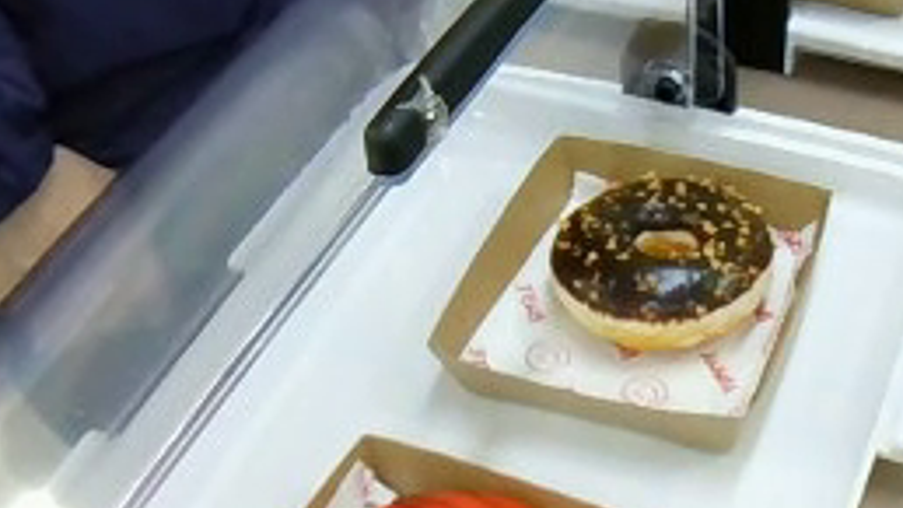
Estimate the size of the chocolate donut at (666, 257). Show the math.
Actual size ≈ 9.4 cm
Edges: (551, 262), (771, 262)
Size in the image = 771 - 551 = 220 px
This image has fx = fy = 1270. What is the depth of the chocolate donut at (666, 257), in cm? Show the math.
Distance from the camera = focal length · actual size / size in the image = 1270 · 9.4 / 220 = 54.3 cm
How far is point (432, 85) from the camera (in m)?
0.318
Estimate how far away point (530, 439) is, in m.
0.502
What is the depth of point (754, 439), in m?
0.498
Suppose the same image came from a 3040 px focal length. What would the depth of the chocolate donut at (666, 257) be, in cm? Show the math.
Distance from the camera = focal length · actual size / size in the image = 3040 · 9.4 / 220 = 129.9 cm
